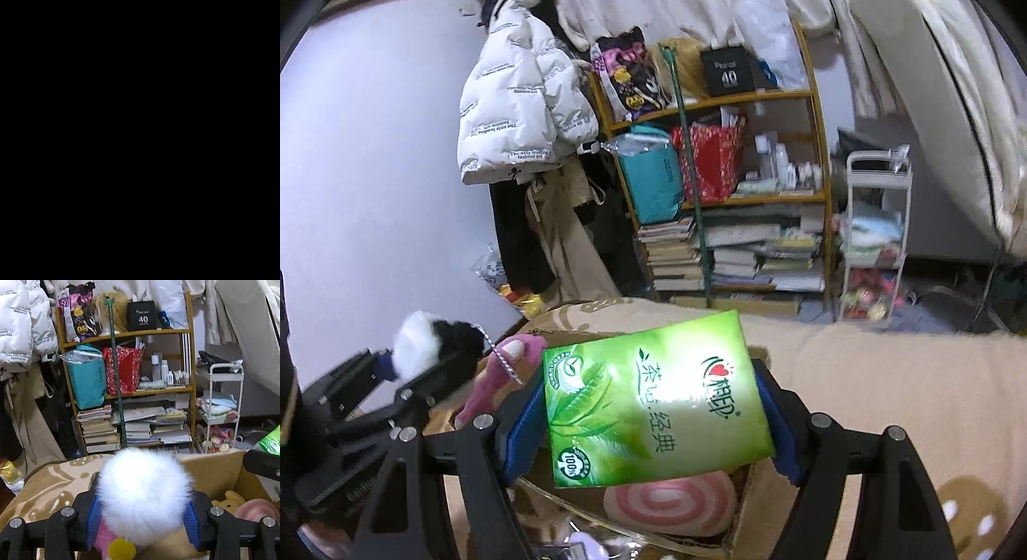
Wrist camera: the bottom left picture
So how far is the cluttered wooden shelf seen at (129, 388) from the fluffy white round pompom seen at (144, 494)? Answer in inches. The distance is about 35.1 in.
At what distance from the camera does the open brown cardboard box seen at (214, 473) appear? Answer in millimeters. 260 mm from the camera.
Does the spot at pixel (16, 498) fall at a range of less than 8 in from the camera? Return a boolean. false
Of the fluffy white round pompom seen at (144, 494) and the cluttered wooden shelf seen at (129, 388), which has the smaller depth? Looks like the fluffy white round pompom.
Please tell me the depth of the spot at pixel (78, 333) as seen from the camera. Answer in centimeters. Somewhere near 81.7 cm.
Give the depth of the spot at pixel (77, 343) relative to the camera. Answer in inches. It's roughly 32.7 in from the lens.
